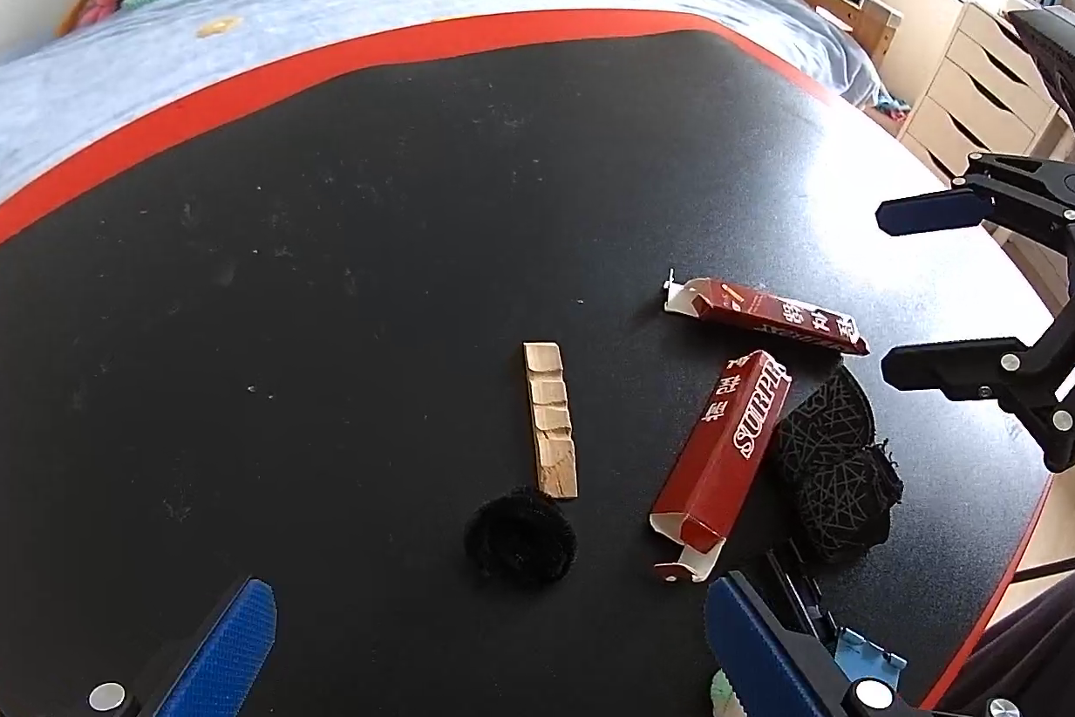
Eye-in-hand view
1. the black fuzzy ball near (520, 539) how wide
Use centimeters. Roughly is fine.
3
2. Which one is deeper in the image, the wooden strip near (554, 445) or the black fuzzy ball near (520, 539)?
wooden strip
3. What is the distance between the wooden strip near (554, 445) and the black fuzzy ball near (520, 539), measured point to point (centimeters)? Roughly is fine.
4
